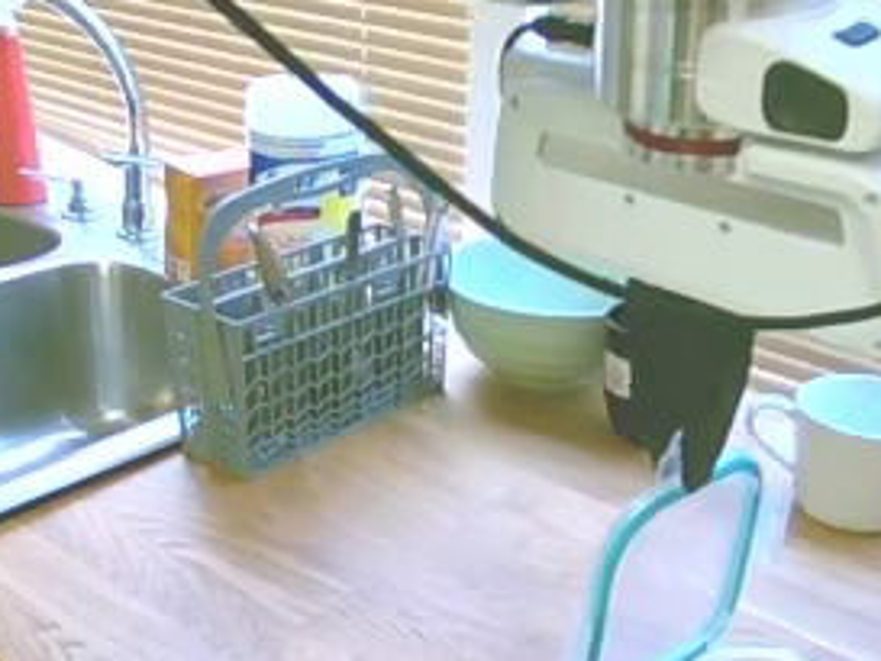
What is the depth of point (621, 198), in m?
0.515
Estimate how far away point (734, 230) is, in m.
0.481
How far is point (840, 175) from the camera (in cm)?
43.3
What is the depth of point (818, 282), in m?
0.463
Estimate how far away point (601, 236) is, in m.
0.532
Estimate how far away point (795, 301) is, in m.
0.474
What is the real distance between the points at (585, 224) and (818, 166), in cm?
12.1
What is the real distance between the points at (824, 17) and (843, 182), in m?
0.055
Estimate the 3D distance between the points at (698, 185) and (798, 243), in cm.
4.8
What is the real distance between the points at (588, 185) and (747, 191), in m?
0.074
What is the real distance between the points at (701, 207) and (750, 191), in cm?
2.2
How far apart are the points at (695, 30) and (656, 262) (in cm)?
10.7
